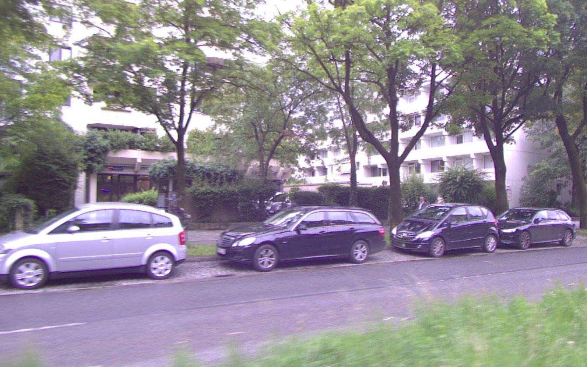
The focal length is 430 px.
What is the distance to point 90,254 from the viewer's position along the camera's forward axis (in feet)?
27.6

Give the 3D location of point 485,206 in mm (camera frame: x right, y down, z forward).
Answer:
(13988, 1614, 31503)

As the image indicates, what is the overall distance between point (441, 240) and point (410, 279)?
5.48 m

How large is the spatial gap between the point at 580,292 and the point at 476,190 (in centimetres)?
2730

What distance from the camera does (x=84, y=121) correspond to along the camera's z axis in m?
29.2

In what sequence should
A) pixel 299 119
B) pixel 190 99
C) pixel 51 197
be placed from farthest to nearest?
pixel 299 119, pixel 51 197, pixel 190 99

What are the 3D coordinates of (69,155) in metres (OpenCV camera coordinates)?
(-9.98, -1.20, 19.20)

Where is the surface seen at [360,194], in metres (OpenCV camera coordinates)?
(4.01, 0.65, 25.72)

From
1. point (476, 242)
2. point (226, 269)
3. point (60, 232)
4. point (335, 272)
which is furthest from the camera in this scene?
point (476, 242)

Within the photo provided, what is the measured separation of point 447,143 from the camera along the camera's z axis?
45.2 metres

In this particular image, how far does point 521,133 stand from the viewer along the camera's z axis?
41221 millimetres

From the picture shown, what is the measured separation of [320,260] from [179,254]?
3.89 metres

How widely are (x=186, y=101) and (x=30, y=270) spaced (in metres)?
8.88

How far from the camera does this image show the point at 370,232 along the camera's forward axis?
39.7 ft

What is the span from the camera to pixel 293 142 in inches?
960

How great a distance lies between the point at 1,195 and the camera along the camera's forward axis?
16.2m

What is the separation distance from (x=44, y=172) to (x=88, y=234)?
11984mm

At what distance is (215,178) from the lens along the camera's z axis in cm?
2062

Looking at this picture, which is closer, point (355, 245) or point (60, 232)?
point (60, 232)

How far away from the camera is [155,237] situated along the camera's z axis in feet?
29.8

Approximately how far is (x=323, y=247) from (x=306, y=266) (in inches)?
26.3

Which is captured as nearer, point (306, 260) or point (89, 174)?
point (306, 260)

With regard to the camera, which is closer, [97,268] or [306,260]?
[97,268]
